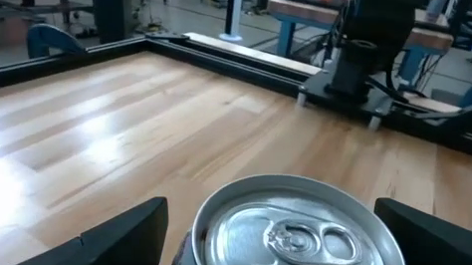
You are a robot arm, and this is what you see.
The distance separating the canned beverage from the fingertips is 0.030 m.
